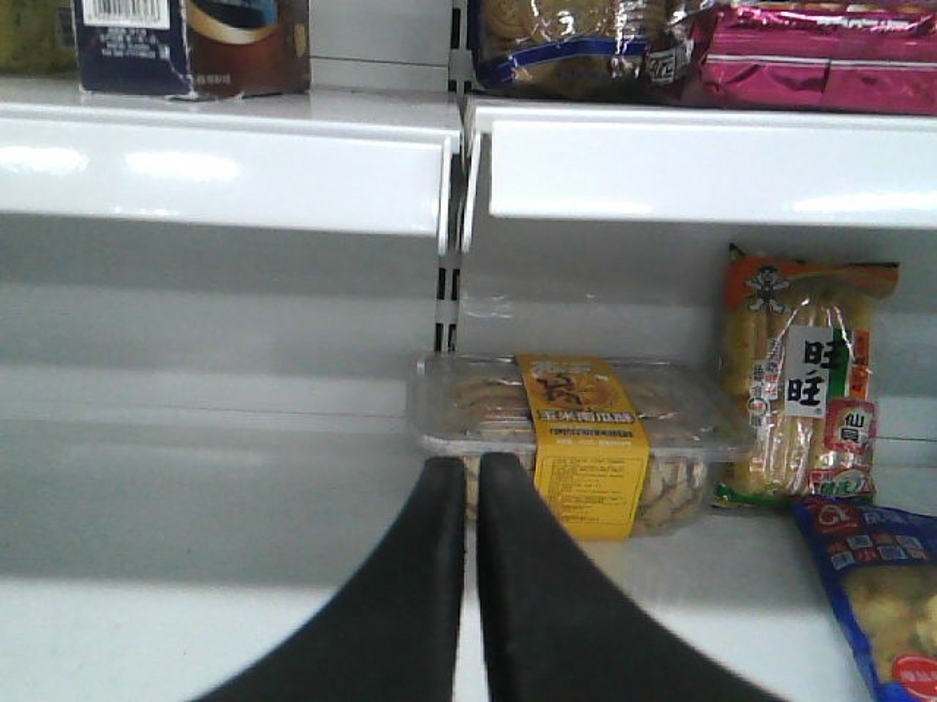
- the yellow label at (593, 449) breadth: 7.5 cm
- distance from camera to the yellow label at (593, 449): 46.9 cm
